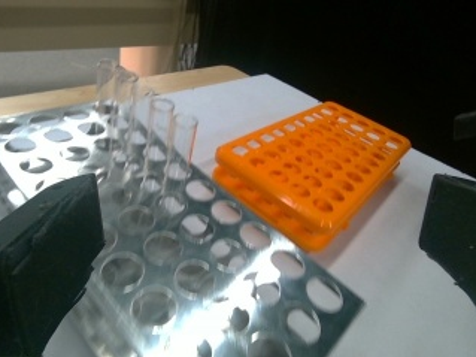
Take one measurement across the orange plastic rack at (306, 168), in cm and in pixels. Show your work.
Real size ≈ 12.6 cm
Edges: (268, 126), (364, 202)
Size in the image = sqrt((364 - 268)^2 + (202 - 126)^2) = 122 px
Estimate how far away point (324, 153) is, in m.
0.333
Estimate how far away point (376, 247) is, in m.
0.308
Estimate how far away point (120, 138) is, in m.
0.233
